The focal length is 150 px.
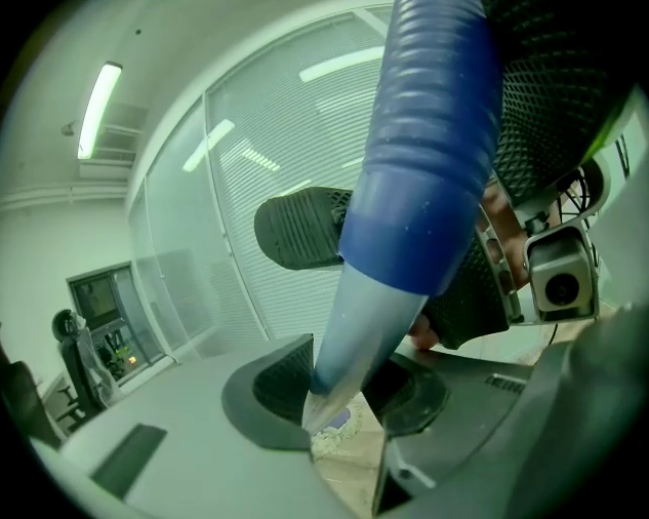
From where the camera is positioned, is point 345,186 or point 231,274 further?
point 231,274

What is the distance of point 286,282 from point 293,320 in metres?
0.214

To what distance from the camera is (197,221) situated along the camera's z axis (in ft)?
2.777

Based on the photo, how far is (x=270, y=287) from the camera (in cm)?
77.3

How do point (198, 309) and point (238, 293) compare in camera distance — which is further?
point (198, 309)

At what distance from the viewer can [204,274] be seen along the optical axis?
36.24 inches

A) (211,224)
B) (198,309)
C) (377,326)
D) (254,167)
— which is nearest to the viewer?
(377,326)

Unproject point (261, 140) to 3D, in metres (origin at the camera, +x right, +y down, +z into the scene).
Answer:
(-0.314, -0.591, 0.624)

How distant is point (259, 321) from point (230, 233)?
1.753 ft

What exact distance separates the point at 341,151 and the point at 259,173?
1.311 feet

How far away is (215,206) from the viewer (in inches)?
30.31

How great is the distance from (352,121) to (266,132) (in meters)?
0.420

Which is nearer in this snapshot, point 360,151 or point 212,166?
point 360,151

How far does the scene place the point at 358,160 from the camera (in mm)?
536

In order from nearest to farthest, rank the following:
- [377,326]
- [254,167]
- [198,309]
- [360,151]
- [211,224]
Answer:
[377,326] < [360,151] < [254,167] < [211,224] < [198,309]

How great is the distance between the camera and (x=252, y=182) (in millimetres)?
679

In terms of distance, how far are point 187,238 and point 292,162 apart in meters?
0.958

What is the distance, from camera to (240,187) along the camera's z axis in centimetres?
70.5

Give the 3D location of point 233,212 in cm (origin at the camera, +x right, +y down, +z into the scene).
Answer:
(-49.0, -24.9, 74.5)

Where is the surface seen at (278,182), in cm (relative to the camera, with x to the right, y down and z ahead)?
(-21.1, -35.1, 64.4)

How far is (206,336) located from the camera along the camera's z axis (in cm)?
112.0

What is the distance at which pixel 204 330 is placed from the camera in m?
1.104

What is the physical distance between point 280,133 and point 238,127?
317mm
